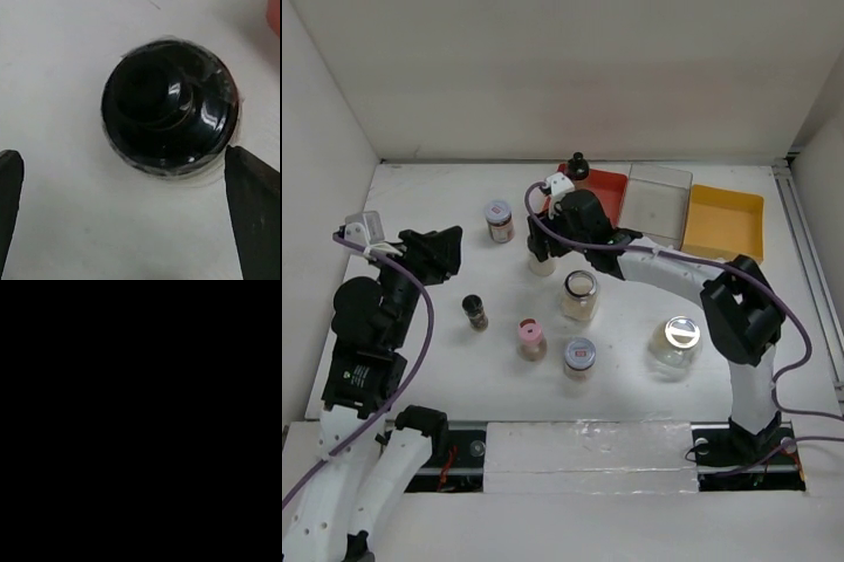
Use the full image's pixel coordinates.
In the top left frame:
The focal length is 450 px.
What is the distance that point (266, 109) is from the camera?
27.7cm

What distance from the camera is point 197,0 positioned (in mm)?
294

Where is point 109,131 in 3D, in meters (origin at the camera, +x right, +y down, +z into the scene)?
(-0.013, -0.004, 0.185)

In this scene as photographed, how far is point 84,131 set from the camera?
11.82 inches

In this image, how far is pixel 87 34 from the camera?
30.8 centimetres

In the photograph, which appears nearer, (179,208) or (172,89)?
(172,89)

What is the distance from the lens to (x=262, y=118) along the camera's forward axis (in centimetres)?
27.7

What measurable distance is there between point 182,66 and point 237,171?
58mm

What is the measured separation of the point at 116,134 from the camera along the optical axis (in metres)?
0.182

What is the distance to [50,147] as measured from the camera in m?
0.304

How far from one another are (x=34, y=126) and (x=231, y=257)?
0.155 meters

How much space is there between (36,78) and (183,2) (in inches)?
4.54

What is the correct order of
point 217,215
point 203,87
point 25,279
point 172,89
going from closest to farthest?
point 172,89
point 203,87
point 217,215
point 25,279

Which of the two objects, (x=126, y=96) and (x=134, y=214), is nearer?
(x=126, y=96)

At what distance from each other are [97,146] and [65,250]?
0.069 metres

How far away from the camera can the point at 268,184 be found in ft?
0.351

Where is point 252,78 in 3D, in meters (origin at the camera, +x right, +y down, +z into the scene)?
(0.072, -0.040, 0.281)
